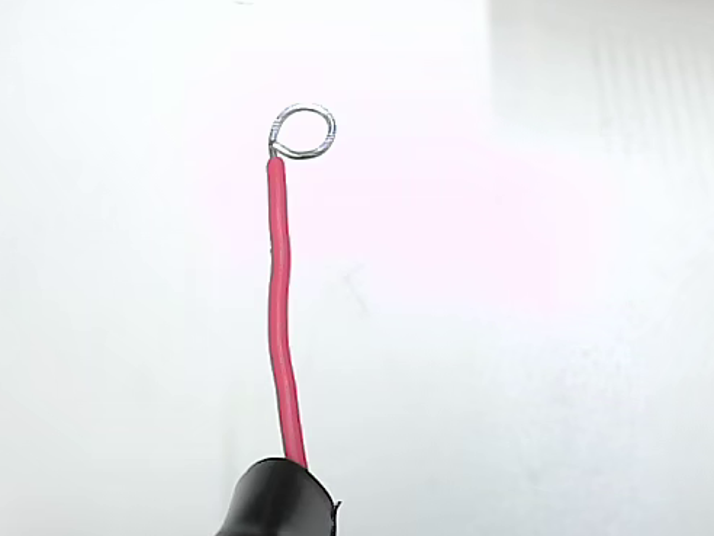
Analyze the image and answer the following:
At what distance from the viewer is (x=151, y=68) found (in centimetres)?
29.2

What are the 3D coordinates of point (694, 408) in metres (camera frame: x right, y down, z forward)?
(0.084, 0.035, 0.236)

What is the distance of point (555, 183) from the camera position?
26.7 cm

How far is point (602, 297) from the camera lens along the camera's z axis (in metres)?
0.25

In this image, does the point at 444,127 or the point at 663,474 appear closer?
the point at 663,474

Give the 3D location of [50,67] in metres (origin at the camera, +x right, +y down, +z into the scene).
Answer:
(-0.097, -0.063, 0.296)

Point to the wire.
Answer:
(282, 321)

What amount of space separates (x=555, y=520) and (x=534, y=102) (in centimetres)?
12.0

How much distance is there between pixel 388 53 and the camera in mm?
290

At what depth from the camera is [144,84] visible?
290mm

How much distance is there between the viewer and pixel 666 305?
0.25 meters

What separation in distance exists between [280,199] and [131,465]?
0.269 ft

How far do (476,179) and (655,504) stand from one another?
100 millimetres

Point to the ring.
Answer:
(305, 132)

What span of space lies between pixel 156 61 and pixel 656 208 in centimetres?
15.3

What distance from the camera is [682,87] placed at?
0.28 metres

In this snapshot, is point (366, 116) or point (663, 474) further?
point (366, 116)

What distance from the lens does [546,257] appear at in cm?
25.8
